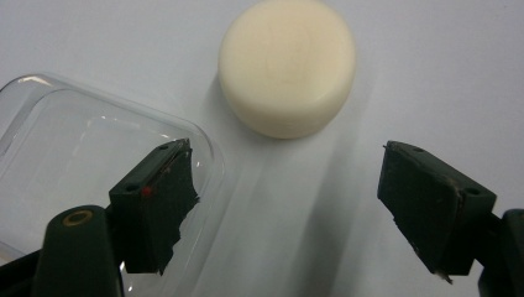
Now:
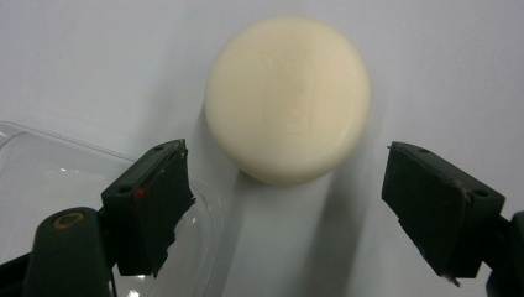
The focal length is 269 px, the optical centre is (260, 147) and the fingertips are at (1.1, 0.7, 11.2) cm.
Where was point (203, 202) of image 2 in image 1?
[210, 150]
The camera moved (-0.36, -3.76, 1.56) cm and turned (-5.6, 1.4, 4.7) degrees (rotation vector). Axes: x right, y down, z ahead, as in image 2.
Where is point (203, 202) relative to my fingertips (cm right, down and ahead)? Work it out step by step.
In image 1: (210, 150)
Lens distortion: small
With the camera's turn undone = (210, 150) rotated by (5.6, -1.4, -4.7) degrees = (202, 128)
Shift in y = 128 - 202 = -74 px
Pixels from centre = 128 - 147 = -19 px
Depth = (focal length * move down - pixels from centre * move ahead) / shift = (269 * (-3.76) - (-19) * 1.56) / (-74) = (-1011.44 - (-29.64)) / (-74) = -981.8 / (-74) = 13.3 cm
Right of the camera = (x - centre x) * depth / focal length = (203 - 260) * 13.3 / 269 = -2.8 cm
Down from the camera = (y - centre y) * depth / focal length = (202 - 147) * 13.3 / 269 = 2.7 cm
Offset = (right, down, depth) - fingertips = (-2.8, 2.7, 13.3) - (1.1, 0.7, 11.2) = (-3.9, 2.0, 2.1) cm
Would the fingertips close on that exact spot? no
